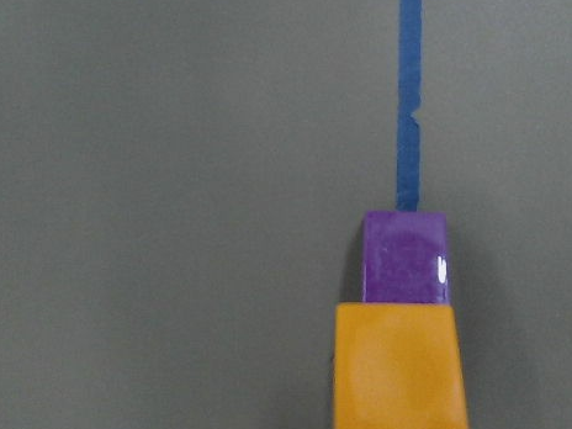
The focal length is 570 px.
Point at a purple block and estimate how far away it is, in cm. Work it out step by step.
Pixel: (407, 258)
Opposite edges: (361, 257), (446, 257)
Apparent size = 446 - 361 = 85 px
Physical size ≈ 3.0 cm
Depth = focal length × physical size / apparent size = 570 × 3.0 / 85 = 20.1 cm
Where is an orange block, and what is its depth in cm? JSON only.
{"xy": [397, 377], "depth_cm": 14.9}
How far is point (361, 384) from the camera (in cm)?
14.9
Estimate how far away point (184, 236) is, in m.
0.238
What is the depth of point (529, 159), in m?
0.239
